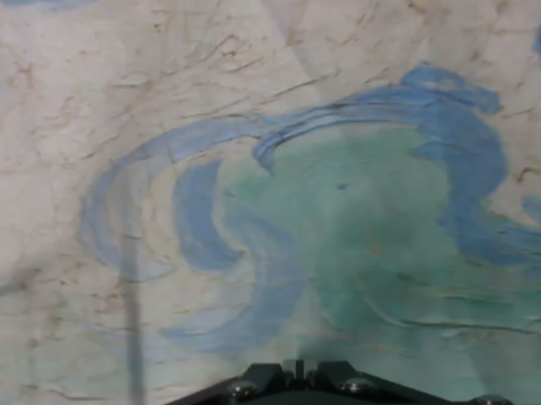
Q1. Need depth of the point at (193,169) from the camera. Report lengths in centimeters.
A1. 26.7 centimeters.

Q2. Need depth of the point at (472,182) from the camera. Report lengths in centimeters.
A2. 26.1 centimeters.

Q3. Need depth of the point at (107,23) from the camera. Report lengths in centimeters.
A3. 26.7 centimeters.

Q4. Need depth of the point at (154,242) from the camera. Report lengths in centimeters.
A4. 26.8 centimeters.

Q5. Need depth of the point at (149,86) from the camera. Report lengths in centimeters.
A5. 26.6 centimeters.

Q6. Need depth of the point at (241,40) from the camera. Report lengths in centimeters.
A6. 26.5 centimeters.

Q7. Any idea how far the point at (107,23) is from the point at (458,199) in centimeters?
A7. 17.0 centimeters.

Q8. Report the depth value at the point at (458,199). Report lengths in centimeters.
A8. 26.1 centimeters.

